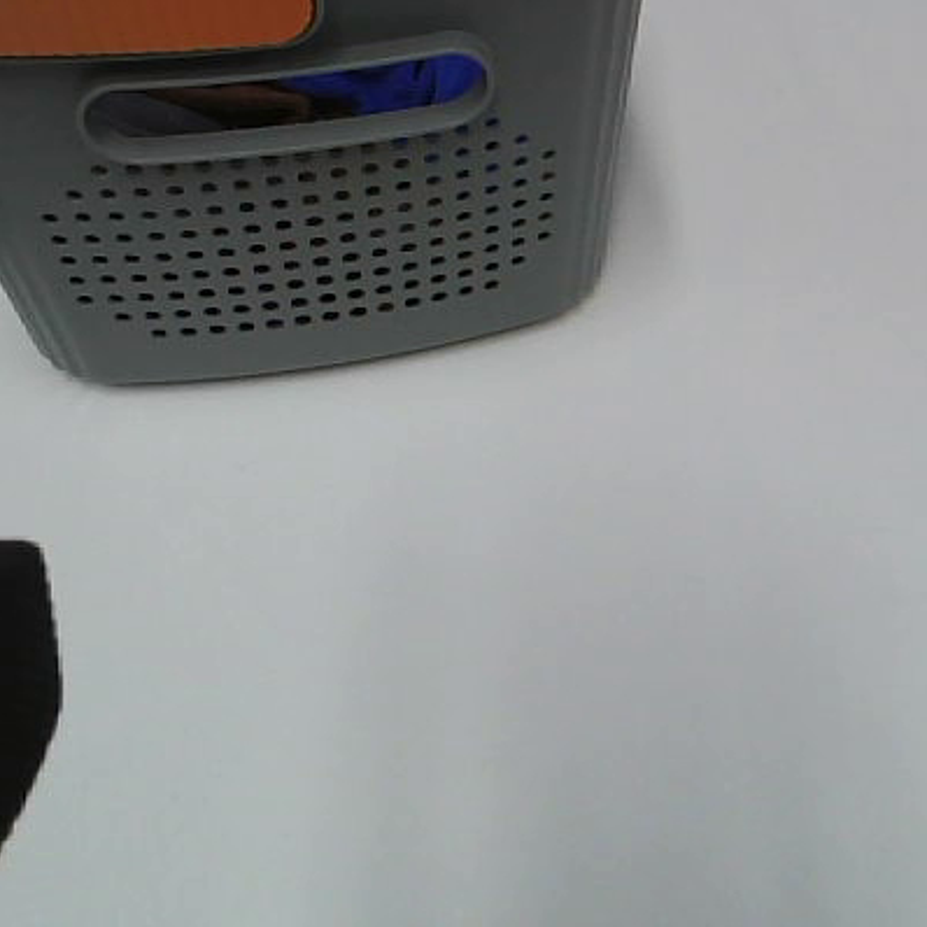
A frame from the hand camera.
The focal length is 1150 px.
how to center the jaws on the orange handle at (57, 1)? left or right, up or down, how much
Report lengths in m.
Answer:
left 0.116 m, up 0.042 m
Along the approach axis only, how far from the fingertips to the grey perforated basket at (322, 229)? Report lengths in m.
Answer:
about 0.276 m
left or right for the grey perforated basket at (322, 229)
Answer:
left
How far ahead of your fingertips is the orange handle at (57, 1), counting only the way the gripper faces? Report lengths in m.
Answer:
about 0.210 m
